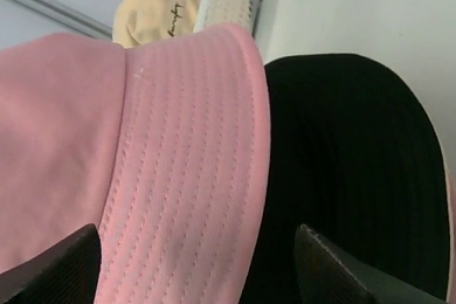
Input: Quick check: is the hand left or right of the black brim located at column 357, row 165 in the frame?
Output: Left.
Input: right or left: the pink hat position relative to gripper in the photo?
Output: Left.
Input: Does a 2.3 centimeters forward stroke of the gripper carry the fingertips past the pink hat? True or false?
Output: False.
